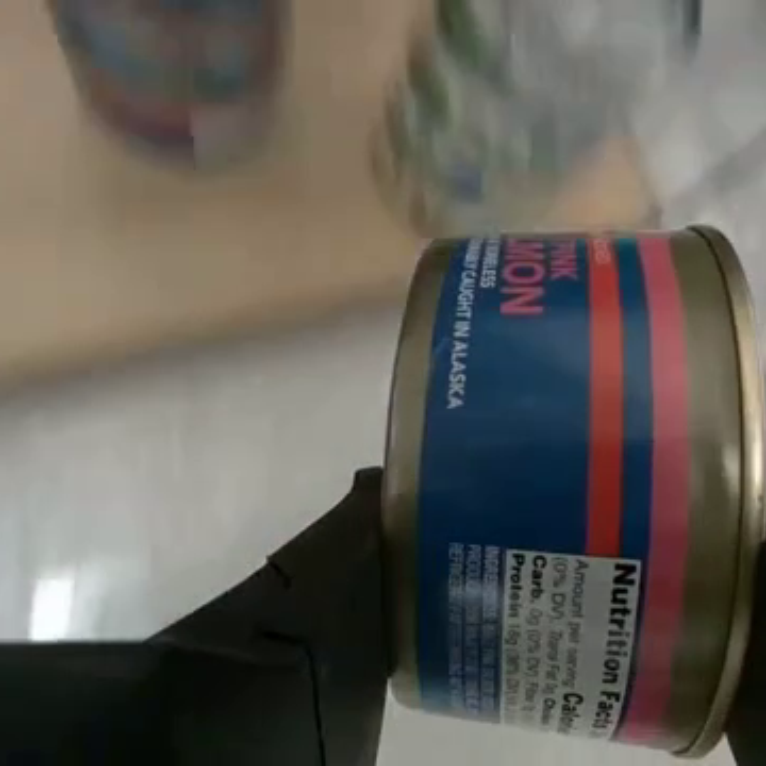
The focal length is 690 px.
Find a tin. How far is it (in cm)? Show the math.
Position in the image: (573, 503)
Endpoints: (386, 491), (762, 491)
Size in the image = 762 - 386 = 376 px
Real size ≈ 4.3 cm
Distance from the camera = focal length · real size / size in the image = 690 · 4.3 / 376 = 7.9 cm
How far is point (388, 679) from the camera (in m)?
0.09
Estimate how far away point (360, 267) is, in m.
0.28
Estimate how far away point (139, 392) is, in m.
0.28
